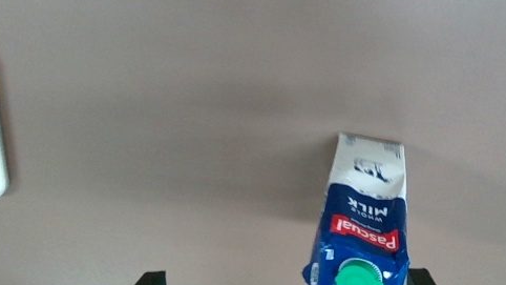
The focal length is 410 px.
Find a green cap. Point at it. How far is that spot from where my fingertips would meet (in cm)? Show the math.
Where the fingertips would meet: pixel (287, 276), depth: about 16.4 cm
Green cap: pixel (359, 278), depth: about 28.8 cm
Forward = object depth - fingertip depth = 28.8 - 16.4 = 12.4 cm
Right of the fingertips: about 4.3 cm
Down from the fingertips: about 4.7 cm
Distance = sqrt(forward^2 + right^2 + down^2) = sqrt(12.4^2 + 4.3^2 + 4.7^2) = 13.9 cm
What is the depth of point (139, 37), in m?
0.451
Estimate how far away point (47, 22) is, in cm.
45.7
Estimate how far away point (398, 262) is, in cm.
29.2
